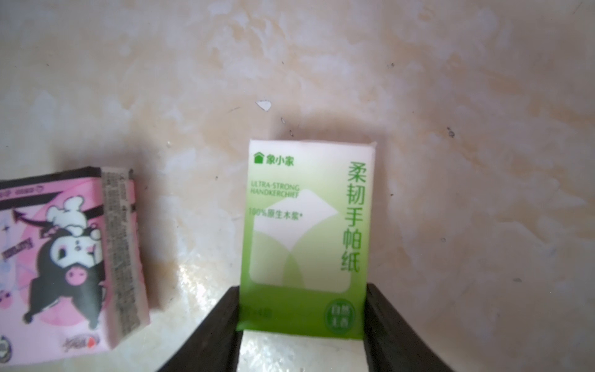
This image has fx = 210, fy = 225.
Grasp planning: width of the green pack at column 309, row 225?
~4.9 cm.

